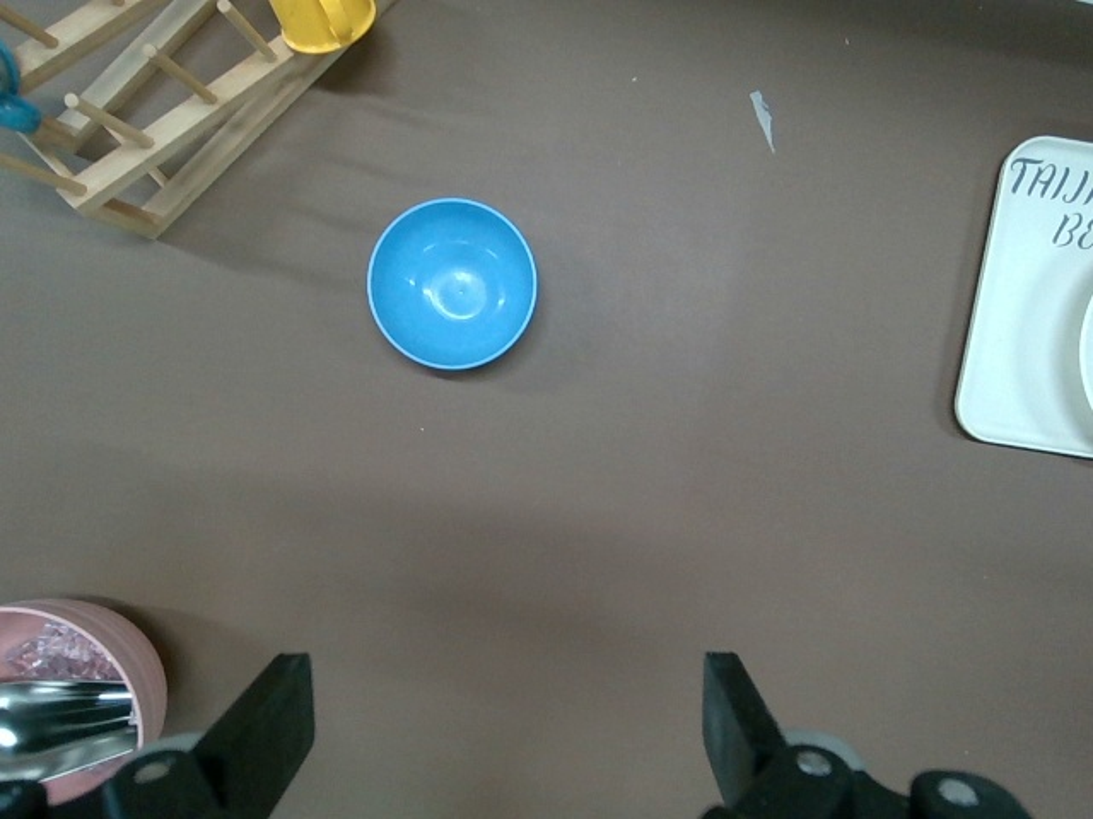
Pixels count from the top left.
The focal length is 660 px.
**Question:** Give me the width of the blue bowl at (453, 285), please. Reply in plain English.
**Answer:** Close to 5.3 in.

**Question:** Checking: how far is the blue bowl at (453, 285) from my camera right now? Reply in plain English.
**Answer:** The camera is 22.0 in from the blue bowl at (453, 285).

